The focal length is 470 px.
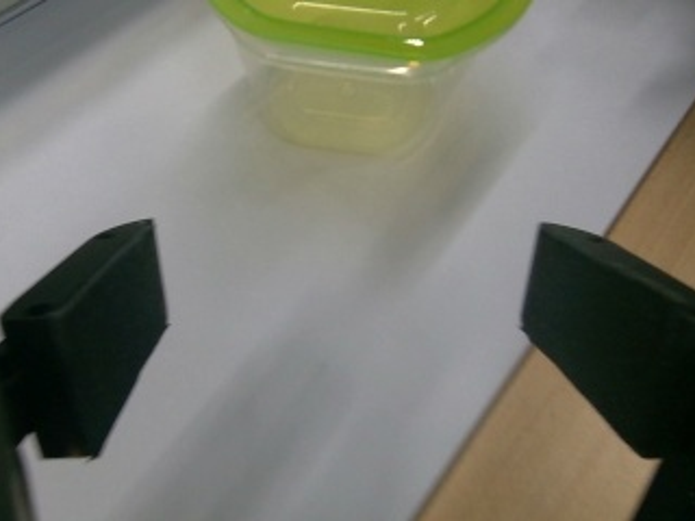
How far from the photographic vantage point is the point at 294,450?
13.5 centimetres

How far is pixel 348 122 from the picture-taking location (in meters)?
0.191

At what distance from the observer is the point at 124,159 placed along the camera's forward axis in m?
0.174

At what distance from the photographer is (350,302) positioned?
157 mm

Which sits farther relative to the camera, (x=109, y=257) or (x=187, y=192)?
(x=187, y=192)

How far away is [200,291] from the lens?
6.06 inches

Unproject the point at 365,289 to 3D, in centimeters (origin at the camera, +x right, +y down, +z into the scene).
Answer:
(0.6, 1.0, 16.0)

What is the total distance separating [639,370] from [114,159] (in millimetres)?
175

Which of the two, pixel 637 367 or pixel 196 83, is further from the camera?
pixel 196 83

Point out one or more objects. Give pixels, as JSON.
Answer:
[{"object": "container", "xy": [363, 66]}]

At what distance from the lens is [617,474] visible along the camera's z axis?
15.9 centimetres

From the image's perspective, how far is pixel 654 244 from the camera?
0.197m

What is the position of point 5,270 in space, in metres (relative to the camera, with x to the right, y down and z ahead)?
(-0.116, 0.003, 0.150)

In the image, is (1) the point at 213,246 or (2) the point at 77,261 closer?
(2) the point at 77,261

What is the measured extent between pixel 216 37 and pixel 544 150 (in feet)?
0.486

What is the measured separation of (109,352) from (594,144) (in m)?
0.196

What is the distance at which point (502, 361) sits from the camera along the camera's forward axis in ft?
0.505

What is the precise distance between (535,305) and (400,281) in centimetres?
6.2
